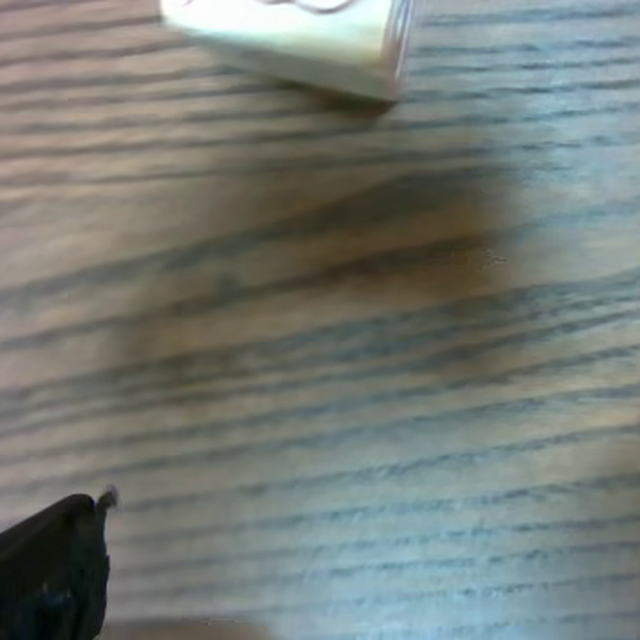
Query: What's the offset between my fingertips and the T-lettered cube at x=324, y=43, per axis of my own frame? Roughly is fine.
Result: 10 mm left; 72 mm up; 12 mm forward
